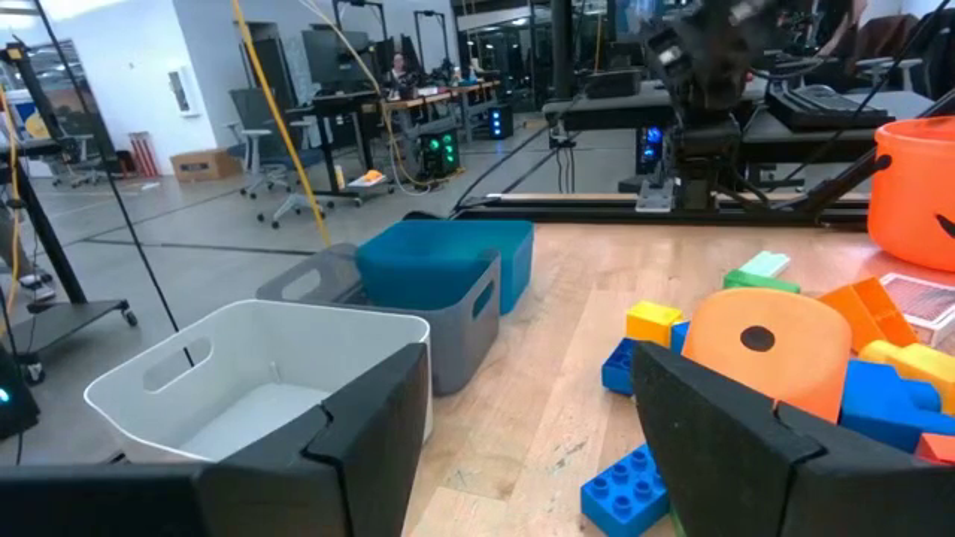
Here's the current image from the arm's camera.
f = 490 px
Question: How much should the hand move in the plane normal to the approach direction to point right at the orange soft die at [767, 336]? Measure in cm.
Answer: right by 14.8, down by 6.9

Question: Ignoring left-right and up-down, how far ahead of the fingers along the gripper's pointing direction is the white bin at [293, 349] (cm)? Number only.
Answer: 26.1

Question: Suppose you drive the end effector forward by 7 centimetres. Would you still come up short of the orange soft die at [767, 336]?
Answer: yes

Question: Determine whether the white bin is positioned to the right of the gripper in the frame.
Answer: no

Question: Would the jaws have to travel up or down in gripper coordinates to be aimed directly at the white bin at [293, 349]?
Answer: down

